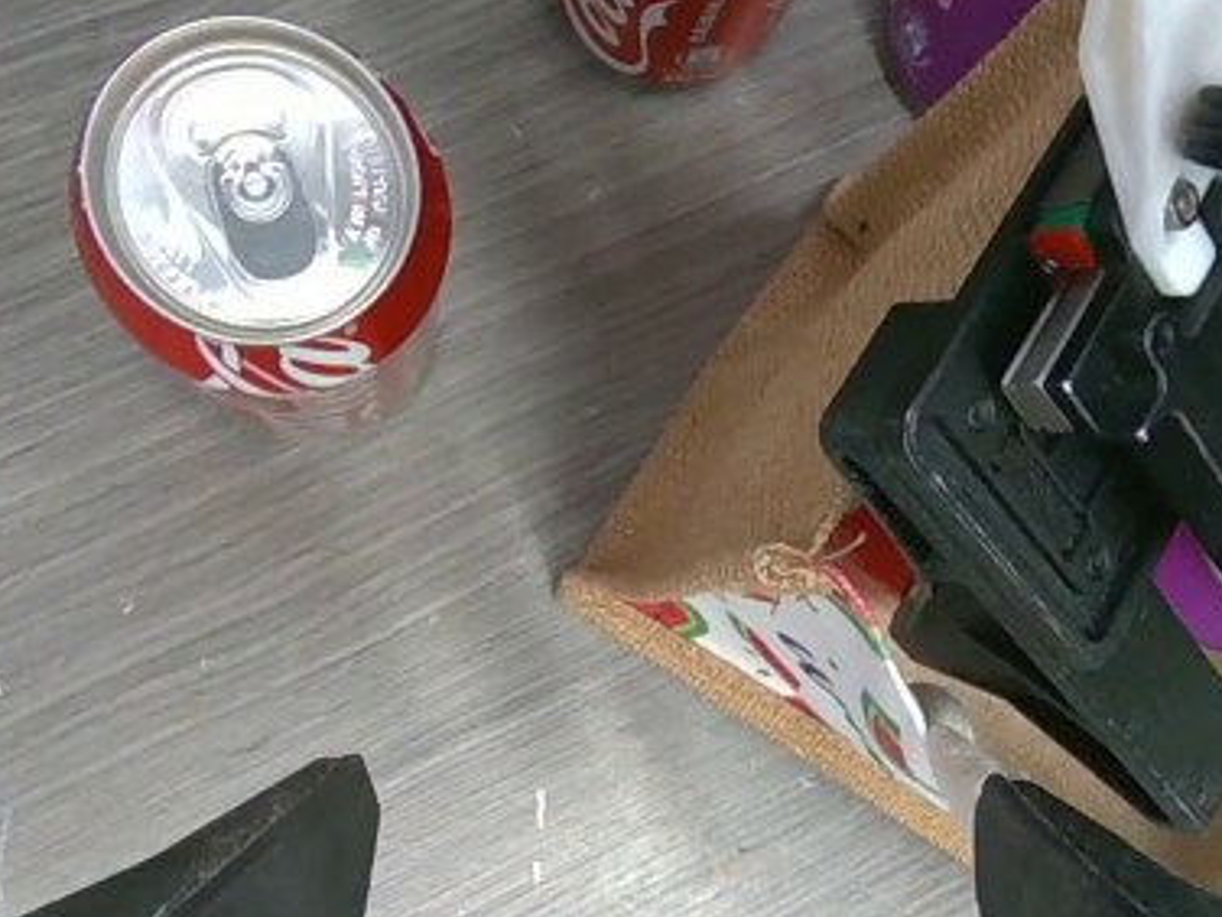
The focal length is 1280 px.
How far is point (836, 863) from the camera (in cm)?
36.1
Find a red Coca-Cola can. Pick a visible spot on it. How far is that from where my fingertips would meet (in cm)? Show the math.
Where the fingertips would meet: at (670, 791), depth ≈ 14.9 cm
Red Coca-Cola can: at (258, 193), depth ≈ 21.0 cm
Forward = object depth − fingertip depth = 21.0 − 14.9 = 6.1 cm
Right of the fingertips ≈ -6.9 cm
Down from the fingertips ≈ -9.2 cm
Total distance = √(forward² + right² + down²) = √(6.1² + (-6.9)² + (-9.2)²) = 13.0 cm
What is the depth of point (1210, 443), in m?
0.149
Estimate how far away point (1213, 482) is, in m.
0.152
